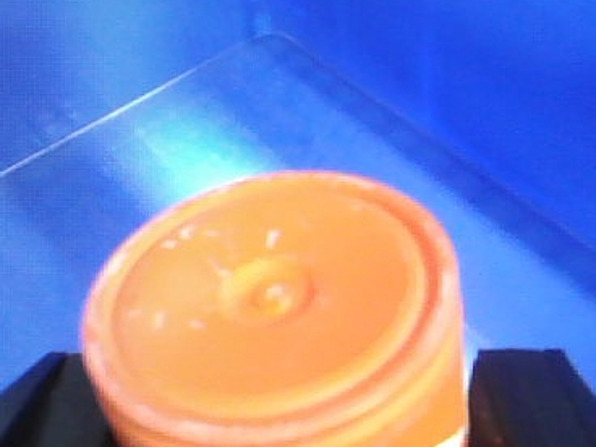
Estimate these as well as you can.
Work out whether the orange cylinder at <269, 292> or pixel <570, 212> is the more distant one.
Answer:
pixel <570, 212>
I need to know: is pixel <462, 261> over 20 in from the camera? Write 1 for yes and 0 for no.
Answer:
0
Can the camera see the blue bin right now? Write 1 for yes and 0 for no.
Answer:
1
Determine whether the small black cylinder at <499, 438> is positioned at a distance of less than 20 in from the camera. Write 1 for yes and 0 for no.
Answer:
No small black cylinder in view, so I can't say.
